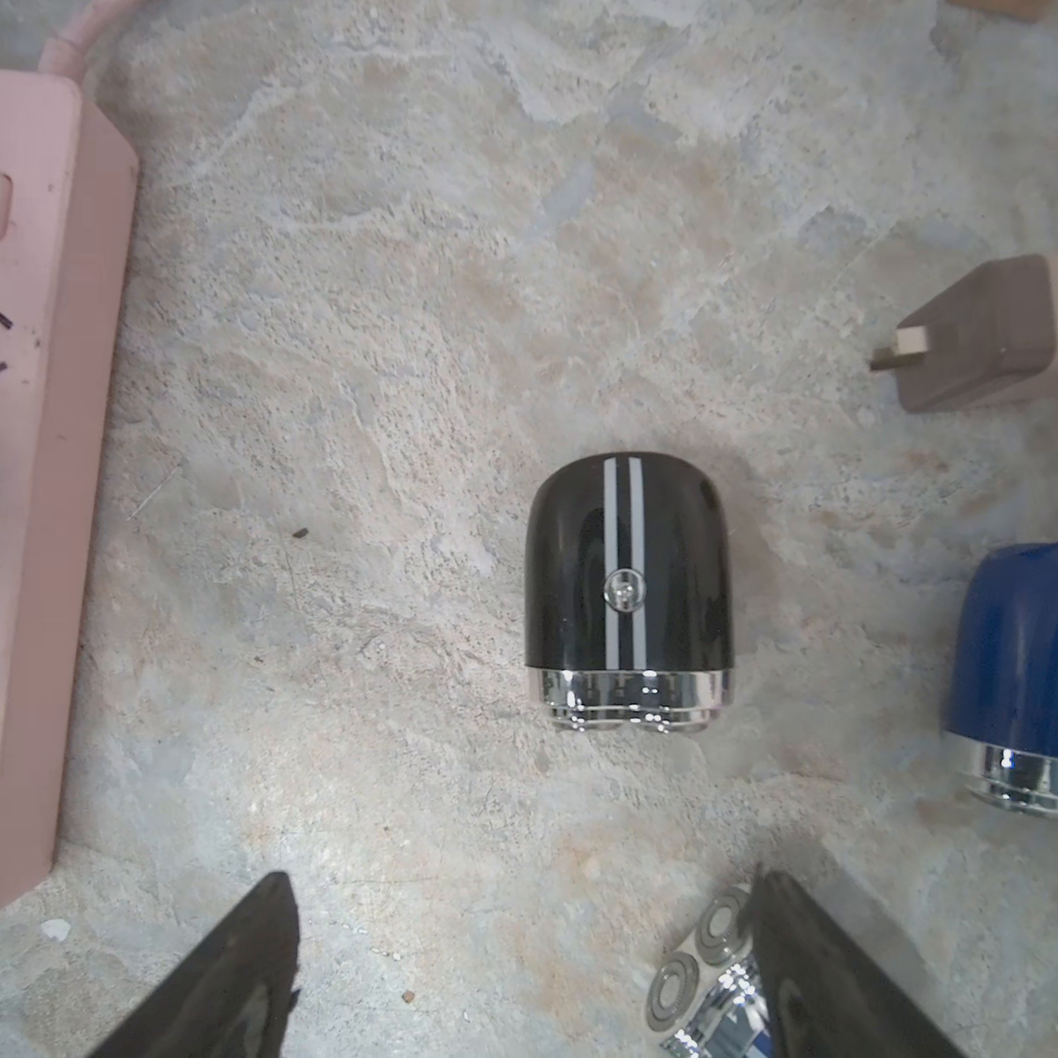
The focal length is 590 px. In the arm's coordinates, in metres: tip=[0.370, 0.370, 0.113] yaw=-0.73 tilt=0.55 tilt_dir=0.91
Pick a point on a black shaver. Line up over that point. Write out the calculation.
Black shaver: pixel (628, 587)
Spot straight below the gripper: (537, 759)
Gap right in the picture ≈ 0.023 m
Gap up in the picture ≈ 0.049 m
Picture right, in the arm's axes = (cos(yaw), sin(yaw)) = (cos(-0.73), sin(-0.73)) = (0.745, -0.667)
Picture up, in the arm's axes = (-sin(yaw), cos(yaw)) = (0.667, 0.745)
Move = gap right · picture right + gap up · picture up = 0.023 · (0.745, -0.667) + 0.049 · (0.667, 0.745) = (0.050, 0.021) m
Goal = tip + move = (0.370, 0.370) + (0.050, 0.021) = (0.420, 0.391) m
Length of the move = √(0.050² + 0.021²) = 0.054 m
Lined up to begin with (within 0.02 m)? 0.054 ≥ 0.02, so no
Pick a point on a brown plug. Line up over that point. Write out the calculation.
Brown plug: pixel (1022, 335)
Spot straight below the gripper: (537, 759)
Gap right in the picture ≈ 0.116 m
Gap up in the picture ≈ 0.105 m
Picture right, in the arm's axes = (cos(yaw), sin(yaw)) = (cos(-0.73), sin(-0.73)) = (0.745, -0.667)
Picture up, in the arm's axes = (-sin(yaw), cos(yaw)) = (0.667, 0.745)
Move = gap right · picture right + gap up · picture up = 0.116 · (0.745, -0.667) + 0.105 · (0.667, 0.745) = (0.156, 0.001) m
Goal = tip + move = (0.370, 0.370) + (0.156, 0.001) = (0.526, 0.371) m
Length of the move = √(0.156² + 0.001²) = 0.156 m
Lined up to begin with (within 0.02 m)? 0.156 ≥ 0.02, so no
